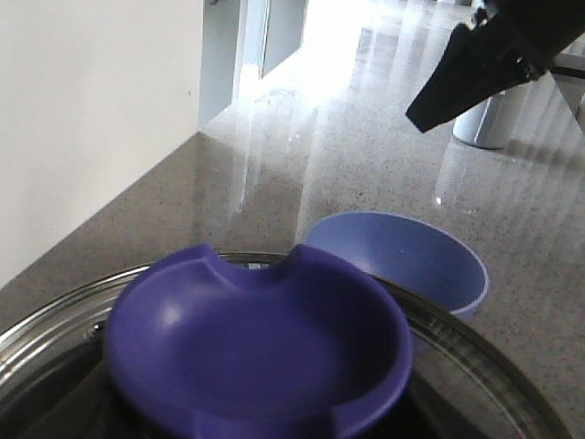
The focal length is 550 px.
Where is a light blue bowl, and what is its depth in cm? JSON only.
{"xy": [406, 252], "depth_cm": 51.3}
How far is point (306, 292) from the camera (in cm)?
11.2
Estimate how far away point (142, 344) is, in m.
0.099
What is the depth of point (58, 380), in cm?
16.8
